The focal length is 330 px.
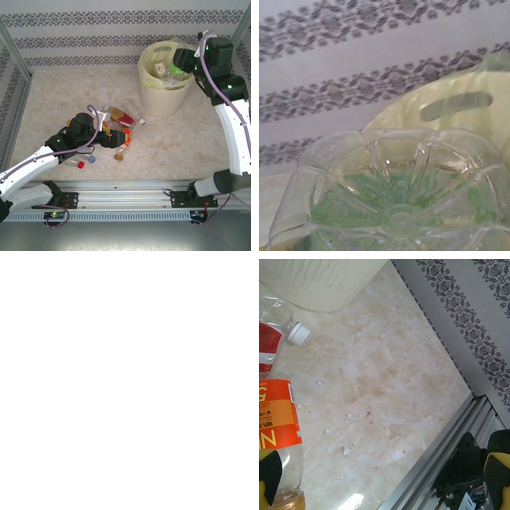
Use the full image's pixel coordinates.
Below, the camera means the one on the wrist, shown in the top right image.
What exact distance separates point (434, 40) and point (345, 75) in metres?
0.166

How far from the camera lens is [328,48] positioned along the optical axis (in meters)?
0.528

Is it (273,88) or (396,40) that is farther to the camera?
(273,88)

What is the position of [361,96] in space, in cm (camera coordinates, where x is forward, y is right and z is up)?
(59.7, -4.1, 5.2)

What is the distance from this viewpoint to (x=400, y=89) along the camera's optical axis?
57.1 cm

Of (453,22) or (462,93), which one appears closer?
(462,93)

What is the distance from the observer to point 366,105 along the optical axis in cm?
61.1

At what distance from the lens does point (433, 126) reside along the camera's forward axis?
15.83 inches

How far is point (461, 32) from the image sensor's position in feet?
1.558

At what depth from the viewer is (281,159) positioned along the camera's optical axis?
77.4cm

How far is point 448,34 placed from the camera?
1.574ft

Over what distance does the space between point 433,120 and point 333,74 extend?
0.782ft

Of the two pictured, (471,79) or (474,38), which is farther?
(474,38)

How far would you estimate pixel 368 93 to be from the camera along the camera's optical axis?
588mm

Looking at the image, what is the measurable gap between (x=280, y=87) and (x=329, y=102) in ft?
0.303

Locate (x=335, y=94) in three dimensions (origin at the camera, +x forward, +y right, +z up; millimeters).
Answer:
(600, -88, 57)

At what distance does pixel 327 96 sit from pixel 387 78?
122mm

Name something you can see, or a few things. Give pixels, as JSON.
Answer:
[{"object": "green-labelled bottle", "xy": [401, 219]}]
